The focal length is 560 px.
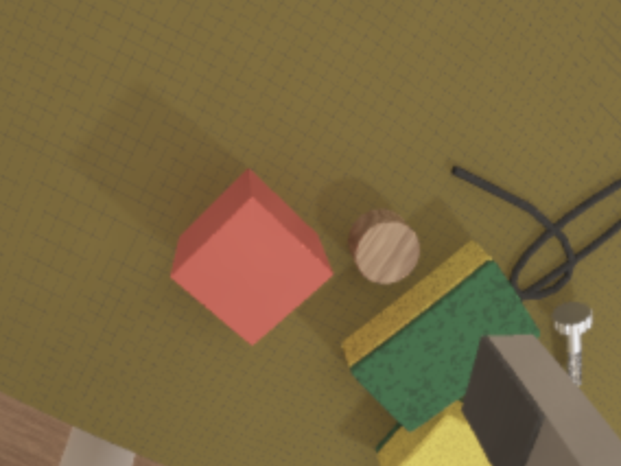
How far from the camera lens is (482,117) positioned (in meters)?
0.324

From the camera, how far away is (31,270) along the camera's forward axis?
0.319m

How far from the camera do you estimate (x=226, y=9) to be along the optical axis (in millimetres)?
284

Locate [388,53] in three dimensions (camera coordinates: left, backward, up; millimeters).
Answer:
(-45, -304, 100)

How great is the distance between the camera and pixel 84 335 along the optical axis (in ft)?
1.113

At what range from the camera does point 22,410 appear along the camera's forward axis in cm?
138.9

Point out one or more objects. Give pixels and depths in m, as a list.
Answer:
- sponge (436, 335): 0.331 m
- bolt (573, 322): 0.356 m
- block (250, 259): 0.274 m
- cylinder (383, 246): 0.318 m

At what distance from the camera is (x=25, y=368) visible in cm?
34.2

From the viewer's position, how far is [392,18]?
0.976 ft

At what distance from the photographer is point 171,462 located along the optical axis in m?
0.385
